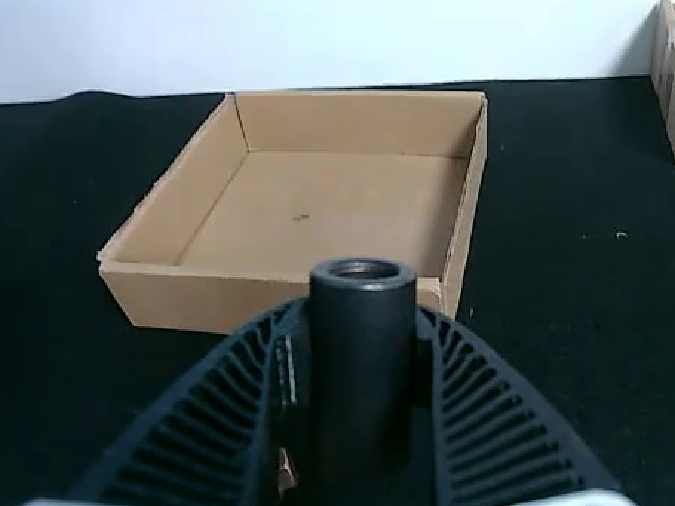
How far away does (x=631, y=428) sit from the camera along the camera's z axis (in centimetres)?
24.8

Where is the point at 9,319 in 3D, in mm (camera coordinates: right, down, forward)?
(-162, 33, 354)

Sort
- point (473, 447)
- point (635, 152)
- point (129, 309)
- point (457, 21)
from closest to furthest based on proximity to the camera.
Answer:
1. point (473, 447)
2. point (129, 309)
3. point (635, 152)
4. point (457, 21)

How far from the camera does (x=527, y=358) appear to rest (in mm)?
279

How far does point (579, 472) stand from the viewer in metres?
0.085

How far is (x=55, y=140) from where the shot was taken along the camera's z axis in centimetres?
48.9

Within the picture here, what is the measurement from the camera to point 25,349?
0.337 meters

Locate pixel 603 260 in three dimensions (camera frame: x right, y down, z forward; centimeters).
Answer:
(12.8, 0.4, 31.4)

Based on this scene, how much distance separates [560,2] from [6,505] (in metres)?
0.401

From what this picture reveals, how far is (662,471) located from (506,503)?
0.183 m

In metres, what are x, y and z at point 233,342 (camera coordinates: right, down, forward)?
(-0.017, 0.015, 0.115)

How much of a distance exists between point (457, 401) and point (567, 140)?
0.328m

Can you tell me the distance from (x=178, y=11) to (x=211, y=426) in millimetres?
430

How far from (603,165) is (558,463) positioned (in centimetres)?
31.6

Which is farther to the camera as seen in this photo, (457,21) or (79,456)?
(457,21)

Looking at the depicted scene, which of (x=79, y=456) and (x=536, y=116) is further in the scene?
(x=536, y=116)

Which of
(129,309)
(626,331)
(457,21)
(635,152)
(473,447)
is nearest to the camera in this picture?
(473,447)

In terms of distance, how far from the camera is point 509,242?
1.096 feet

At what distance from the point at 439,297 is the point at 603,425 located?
0.255 feet

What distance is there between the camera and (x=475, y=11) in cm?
43.3

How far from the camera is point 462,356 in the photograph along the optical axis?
112 mm

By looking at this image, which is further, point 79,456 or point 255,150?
point 255,150

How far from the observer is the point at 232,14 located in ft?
1.525
